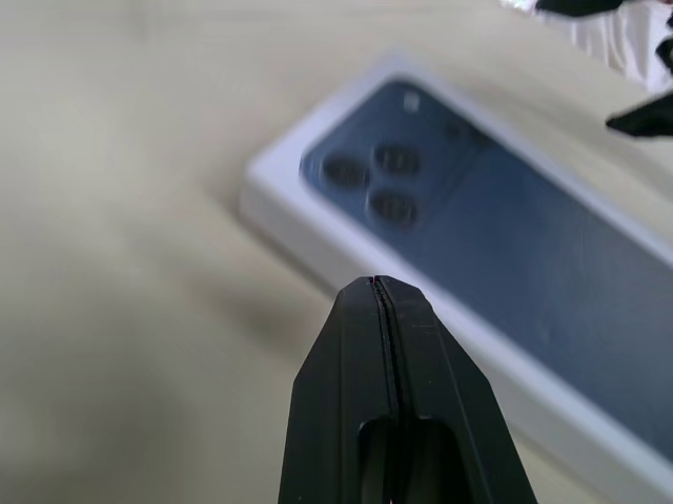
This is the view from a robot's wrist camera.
Q: Give me the direct distance from point (367,378) to point (243,249).
(a) 19.2 cm
(b) 4.8 cm
(c) 9.6 cm
(d) 38.6 cm
A: c
Q: Which is the closer of the two, point (267,177) or point (648,258)?
(a) point (267,177)
(b) point (648,258)
A: a
Q: Which is at less depth: point (387,284) or point (243,249)?
(a) point (243,249)
(b) point (387,284)
A: b
Q: Checking: how far is point (213,313) from point (387,284)?
(a) 4.5 cm
(b) 6.5 cm
A: b
Q: Which is closer to where the photo was taken from, point (213,313) or point (367,378)?
(a) point (213,313)
(b) point (367,378)
A: b
Q: Please tell me the depth of point (264,279) as seen from the camera.
(a) 3.3 cm
(b) 6.8 cm
(c) 14.2 cm
A: c
Q: Could you work out the distance between point (648,258) and point (264,279)?
(a) 3.6 cm
(b) 7.3 cm
(c) 15.1 cm
A: c
